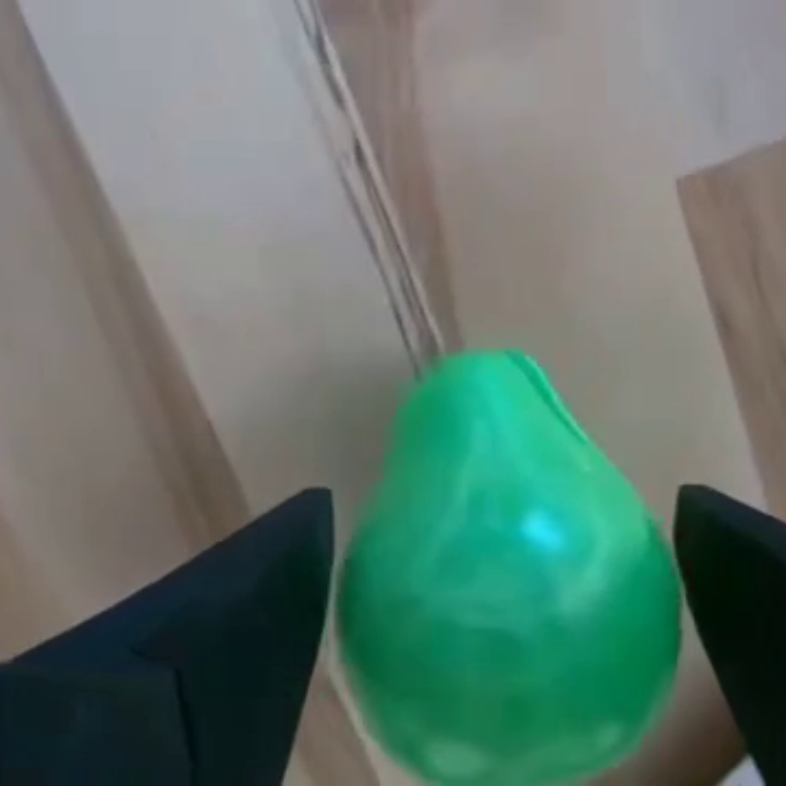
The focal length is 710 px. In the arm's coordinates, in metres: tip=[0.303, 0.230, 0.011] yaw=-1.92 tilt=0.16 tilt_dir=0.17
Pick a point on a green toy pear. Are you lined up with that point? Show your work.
Green toy pear: at (511, 579)
Spot straight below the gripper: (507, 516)
Offset right in the picture ≈ -0.001 m
Offset up in the picture ≈ 0.002 m
Picture right, in the arm's axes = (cos(yaw), sin(yaw)) = (cos(-1.92), sin(-1.92)) = (-0.342, -0.940)
Picture up, in the arm's axes = (-sin(yaw), cos(yaw)) = (0.940, -0.342)
Move = offset right × picture right + offset up × picture up = -0.001 × (-0.342, -0.940) + 0.002 × (0.940, -0.342) = (0.002, 0.000) m
Target = tip + move = (0.303, 0.230) + (0.002, 0.000) = (0.305, 0.230) m
Distance to move = √(0.002² + 0.000²) = 0.002 m
Lined up (within 0.02 m)? 0.002 < 0.02, so yes
